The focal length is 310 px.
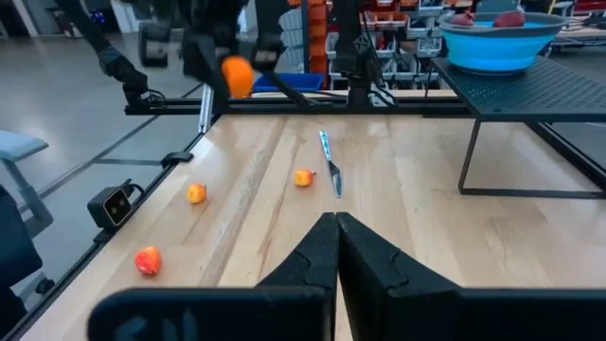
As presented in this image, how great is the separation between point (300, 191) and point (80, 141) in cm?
292.3

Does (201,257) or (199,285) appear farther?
(201,257)

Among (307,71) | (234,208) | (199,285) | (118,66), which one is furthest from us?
(307,71)

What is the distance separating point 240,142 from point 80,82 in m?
4.779

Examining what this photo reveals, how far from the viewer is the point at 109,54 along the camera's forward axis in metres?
0.752

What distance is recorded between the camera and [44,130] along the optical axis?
290.8 centimetres

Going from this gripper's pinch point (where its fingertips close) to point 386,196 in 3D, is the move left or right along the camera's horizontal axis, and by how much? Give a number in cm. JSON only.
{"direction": "right", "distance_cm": 11.9}

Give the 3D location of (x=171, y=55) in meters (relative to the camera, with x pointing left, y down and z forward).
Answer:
(0.161, -0.141, 0.369)

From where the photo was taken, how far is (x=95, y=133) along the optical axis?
280.0cm

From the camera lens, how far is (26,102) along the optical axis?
3.585 metres

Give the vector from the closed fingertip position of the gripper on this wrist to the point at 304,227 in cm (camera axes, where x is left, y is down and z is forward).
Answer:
(1.0, 6.1, 32.3)

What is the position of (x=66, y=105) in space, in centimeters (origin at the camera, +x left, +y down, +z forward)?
(274.3, -75.9, 348.7)

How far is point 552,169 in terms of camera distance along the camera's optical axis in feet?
1.701

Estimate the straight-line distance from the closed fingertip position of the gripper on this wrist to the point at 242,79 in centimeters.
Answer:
30.0

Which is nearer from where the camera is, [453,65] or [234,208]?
[234,208]

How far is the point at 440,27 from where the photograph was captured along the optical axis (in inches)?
20.28

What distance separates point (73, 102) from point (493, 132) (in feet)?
14.146

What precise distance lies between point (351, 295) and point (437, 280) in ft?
0.093

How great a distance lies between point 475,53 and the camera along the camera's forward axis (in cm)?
50.7

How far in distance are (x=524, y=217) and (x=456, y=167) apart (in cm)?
14.1

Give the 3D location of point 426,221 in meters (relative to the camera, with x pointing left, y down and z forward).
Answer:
(-0.173, 0.070, 0.431)

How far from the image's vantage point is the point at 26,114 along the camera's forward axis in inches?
129.83

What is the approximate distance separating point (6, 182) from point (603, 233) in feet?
4.518

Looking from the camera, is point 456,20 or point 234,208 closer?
point 234,208

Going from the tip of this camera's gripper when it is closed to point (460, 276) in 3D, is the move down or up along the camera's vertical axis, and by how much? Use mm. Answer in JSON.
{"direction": "down", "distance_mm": 103}

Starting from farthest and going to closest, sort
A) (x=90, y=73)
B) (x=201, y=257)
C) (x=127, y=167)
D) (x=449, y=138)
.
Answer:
(x=90, y=73) → (x=127, y=167) → (x=449, y=138) → (x=201, y=257)

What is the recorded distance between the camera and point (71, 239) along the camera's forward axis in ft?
5.321
